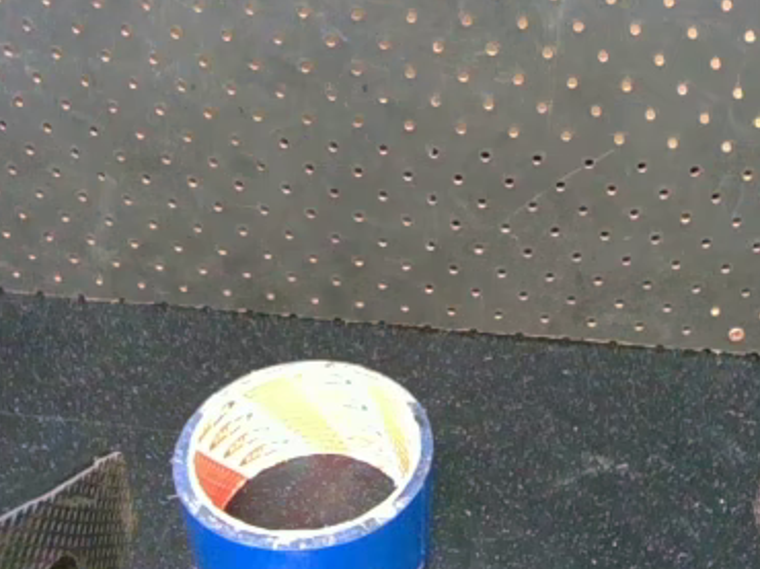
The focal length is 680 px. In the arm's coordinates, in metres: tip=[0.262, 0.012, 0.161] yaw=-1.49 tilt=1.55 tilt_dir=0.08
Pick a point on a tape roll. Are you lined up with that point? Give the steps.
Tape roll: at (307, 409)
Going straight down, the gripper lands: below the image
Offset right in the image ≈ -0.056 m
Offset up in the image ≈ 0.136 m
Image right, in the arm's axes = (cos(yaw), sin(yaw)) = (cos(-1.49), sin(-1.49)) = (0.081, -0.997)
Image up, in the arm's axes = (-sin(yaw), cos(yaw)) = (0.997, 0.081)
Move = offset right × image right + offset up × image up = -0.056 × (0.081, -0.997) + 0.136 × (0.997, 0.081) = (0.131, 0.067) m
Goal = tip + move = (0.262, 0.012) + (0.131, 0.067) = (0.393, 0.079) m
Length of the move = √(0.131² + 0.067²) = 0.147 m
Lined up (within 0.02 m)? 0.147 ≥ 0.02, so no
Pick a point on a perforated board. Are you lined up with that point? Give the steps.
Perforated board: at (676, 111)
Going straight down, the gripper lands: below the image
Offset right in the image ≈ 0.103 m
Offset up in the image ≈ 0.236 m
Image right, in the arm's axes = (cos(yaw), sin(yaw)) = (cos(-1.49), sin(-1.49)) = (0.081, -0.997)
Image up, in the arm's axes = (-sin(yaw), cos(yaw)) = (0.997, 0.081)
Move = offset right × image right + offset up × image up = 0.103 × (0.081, -0.997) + 0.236 × (0.997, 0.081) = (0.244, -0.084) m
Goal = tip + move = (0.262, 0.012) + (0.244, -0.084) = (0.506, -0.072) m
Length of the move = √(0.244² + (-0.084)²) = 0.258 m
Lined up (within 0.02 m)? 0.258 ≥ 0.02, so no
